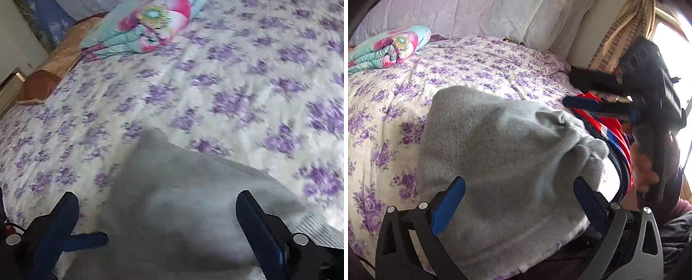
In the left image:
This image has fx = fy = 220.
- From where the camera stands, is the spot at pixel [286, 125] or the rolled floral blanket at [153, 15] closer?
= spot at pixel [286, 125]
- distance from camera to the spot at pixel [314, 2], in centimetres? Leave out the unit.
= 39.7
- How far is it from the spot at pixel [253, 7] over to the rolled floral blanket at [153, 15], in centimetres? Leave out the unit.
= 29.3
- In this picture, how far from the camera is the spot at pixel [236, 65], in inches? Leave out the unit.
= 15.6
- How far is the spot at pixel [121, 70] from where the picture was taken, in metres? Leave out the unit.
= 0.583
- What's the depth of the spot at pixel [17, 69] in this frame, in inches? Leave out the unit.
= 54.7
